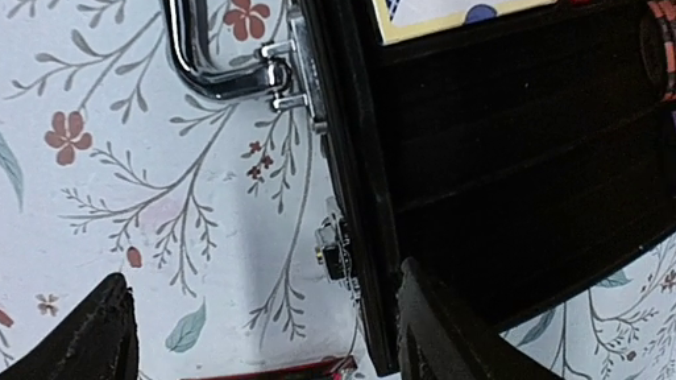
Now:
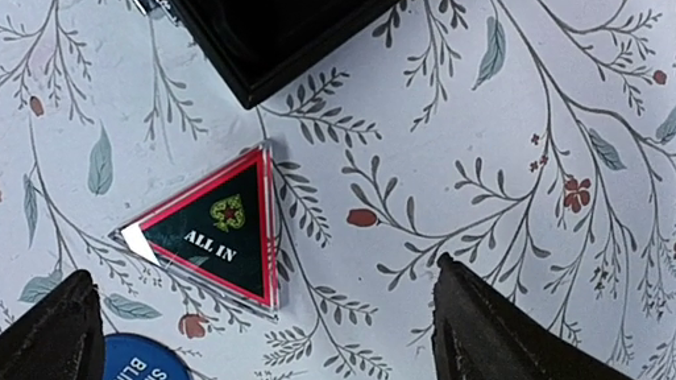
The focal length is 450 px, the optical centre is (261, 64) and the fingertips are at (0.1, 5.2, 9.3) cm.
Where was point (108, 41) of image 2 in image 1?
[244, 233]
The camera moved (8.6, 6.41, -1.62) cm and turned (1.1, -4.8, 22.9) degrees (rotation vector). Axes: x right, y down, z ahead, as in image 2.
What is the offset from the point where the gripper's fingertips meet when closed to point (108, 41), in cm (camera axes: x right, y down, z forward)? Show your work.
In image 1: (244, 233)
Lens distortion: small
Corrected for the turn = (244, 233) rotated by (-1.1, 4.8, -22.9) degrees = (351, 230)
Shift in x = 351 - 108 = 243 px
Pixels from centre = 351 - 261 = 90 px
Depth = (focal length * move right - pixels from centre * move ahead) / shift = (450 * 8.6 - 90 * (-1.62)) / 243 = (3870 - (-145.8)) / 243 = 4015.8 / 243 = 16.5 cm
Right of the camera ~ -5.8 cm
Down from the camera ~ -0.9 cm
From the fingertips = (right, down, depth) - fingertips = (-5.8, -0.9, 16.5) - (0.1, 5.2, 9.3) = (-5.9, -6.1, 7.2) cm
Between the fingers? no
